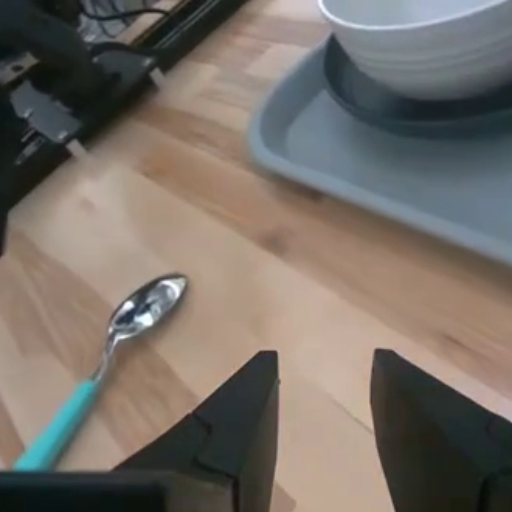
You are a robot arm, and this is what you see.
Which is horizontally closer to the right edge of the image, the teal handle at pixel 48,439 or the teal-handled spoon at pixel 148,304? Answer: The teal-handled spoon
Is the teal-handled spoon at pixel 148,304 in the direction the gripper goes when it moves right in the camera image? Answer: No
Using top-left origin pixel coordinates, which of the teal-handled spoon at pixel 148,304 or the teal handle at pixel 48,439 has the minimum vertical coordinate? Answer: The teal-handled spoon
